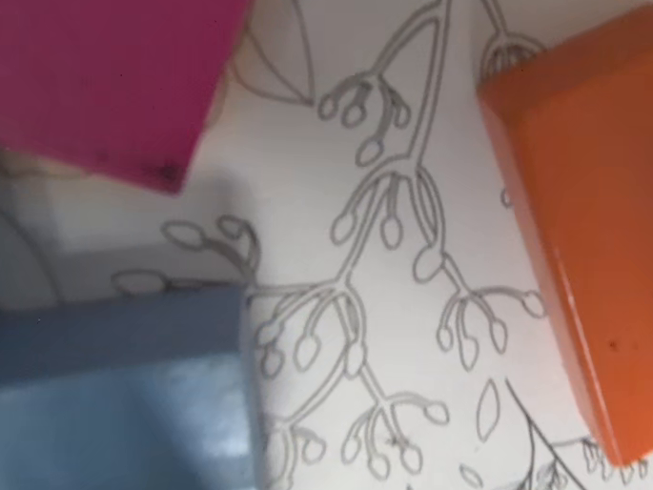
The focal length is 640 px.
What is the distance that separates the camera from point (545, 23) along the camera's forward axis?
0.263ft

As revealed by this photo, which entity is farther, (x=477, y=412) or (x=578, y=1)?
(x=477, y=412)

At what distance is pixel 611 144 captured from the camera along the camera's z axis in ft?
0.239

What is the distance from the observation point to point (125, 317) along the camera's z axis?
8.9 centimetres

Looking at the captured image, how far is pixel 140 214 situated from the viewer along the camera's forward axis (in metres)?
0.088

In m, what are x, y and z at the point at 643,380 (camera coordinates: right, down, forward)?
(0.047, 0.019, 0.089)

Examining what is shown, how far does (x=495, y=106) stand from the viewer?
0.249 ft

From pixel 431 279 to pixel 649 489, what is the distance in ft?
0.223

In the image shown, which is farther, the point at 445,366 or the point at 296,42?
the point at 445,366

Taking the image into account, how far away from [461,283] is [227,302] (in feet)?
0.109

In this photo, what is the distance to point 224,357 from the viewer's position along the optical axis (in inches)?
3.20

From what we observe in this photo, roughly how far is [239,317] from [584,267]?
0.045m

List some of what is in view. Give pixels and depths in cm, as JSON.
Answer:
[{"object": "orange block", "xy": [625, 231], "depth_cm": 7.8}]

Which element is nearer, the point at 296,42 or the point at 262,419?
the point at 296,42

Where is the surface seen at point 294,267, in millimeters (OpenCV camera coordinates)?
(-3, 3, 93)

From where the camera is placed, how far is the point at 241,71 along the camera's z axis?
0.081 m

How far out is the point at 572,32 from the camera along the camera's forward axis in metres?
0.081

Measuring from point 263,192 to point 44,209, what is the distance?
0.025 meters
